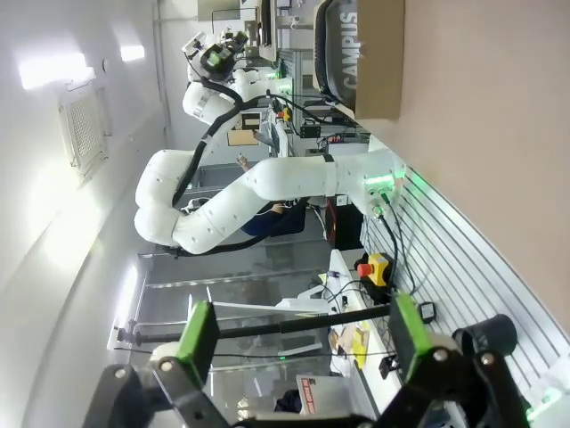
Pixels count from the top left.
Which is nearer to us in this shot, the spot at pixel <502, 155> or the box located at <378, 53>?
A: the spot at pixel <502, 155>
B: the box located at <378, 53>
A: the spot at pixel <502, 155>
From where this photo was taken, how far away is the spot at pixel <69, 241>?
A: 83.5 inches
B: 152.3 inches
A: 83.5 inches
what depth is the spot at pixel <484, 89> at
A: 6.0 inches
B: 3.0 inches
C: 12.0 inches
C: 12.0 inches
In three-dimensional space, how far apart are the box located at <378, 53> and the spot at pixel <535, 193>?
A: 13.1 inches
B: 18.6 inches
A: 13.1 inches
